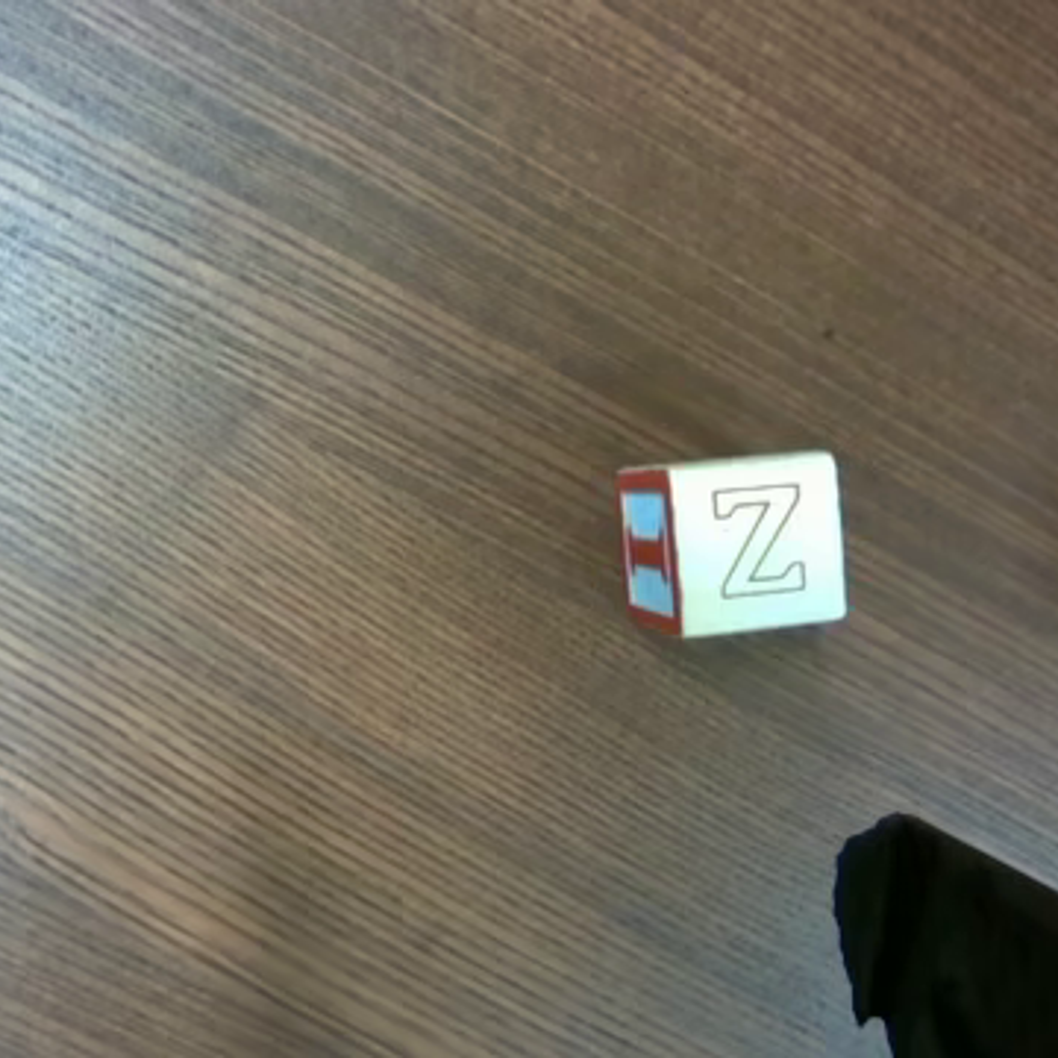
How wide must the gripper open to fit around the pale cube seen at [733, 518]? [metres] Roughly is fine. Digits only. 0.04
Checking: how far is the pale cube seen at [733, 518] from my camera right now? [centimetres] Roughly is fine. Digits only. 16
